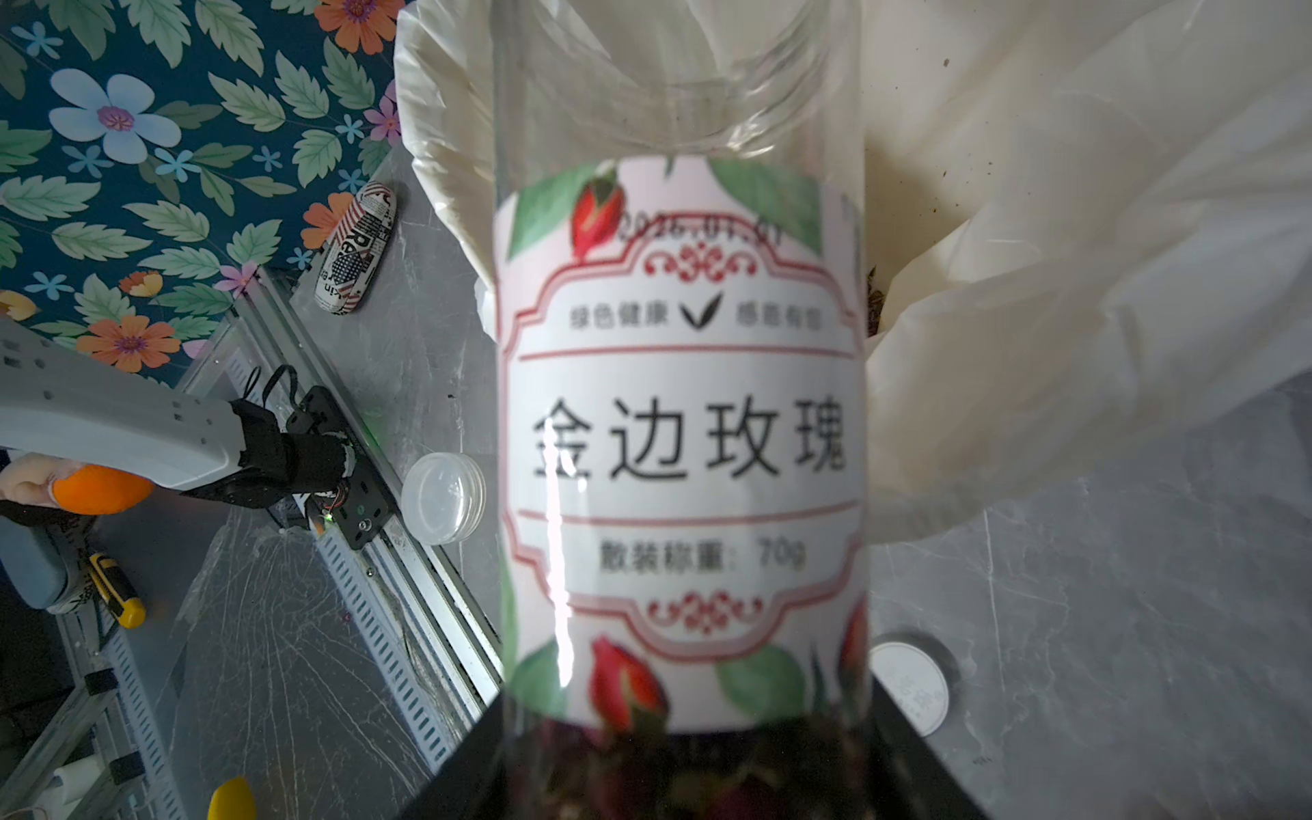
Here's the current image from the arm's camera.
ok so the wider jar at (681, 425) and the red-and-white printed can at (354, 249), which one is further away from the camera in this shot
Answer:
The red-and-white printed can is more distant.
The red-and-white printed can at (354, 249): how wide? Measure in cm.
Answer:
Roughly 6.4 cm.
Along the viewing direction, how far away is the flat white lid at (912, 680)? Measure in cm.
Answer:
Its depth is about 35.1 cm.
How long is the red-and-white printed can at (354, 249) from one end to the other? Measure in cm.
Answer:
Around 16.3 cm, longest side.
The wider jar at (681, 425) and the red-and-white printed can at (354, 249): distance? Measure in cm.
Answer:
Straight line: 66.7 cm.
